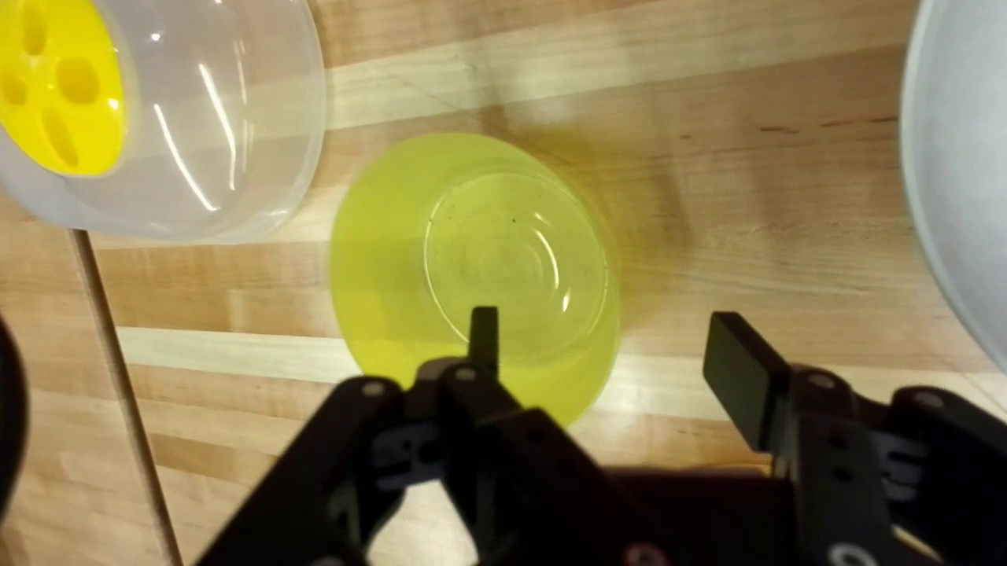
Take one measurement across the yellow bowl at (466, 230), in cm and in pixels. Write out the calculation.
Physical size ≈ 12.6 cm
Edge pixels: (332, 234), (618, 303)
Apparent size = √((618 − 332)² + (303 − 234)²) = 294 px
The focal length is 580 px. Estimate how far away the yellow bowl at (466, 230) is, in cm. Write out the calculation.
Distance from the camera = focal length × physical size ÷ apparent size = 580 × 12.6 ÷ 294 = 24.9 cm
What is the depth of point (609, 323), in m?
0.234
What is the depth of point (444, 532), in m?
0.316
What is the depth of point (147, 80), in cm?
26.2
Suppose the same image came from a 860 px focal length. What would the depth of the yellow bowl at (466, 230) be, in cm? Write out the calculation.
Distance from the camera = focal length × physical size ÷ apparent size = 860 × 12.6 ÷ 294 = 36.9 cm
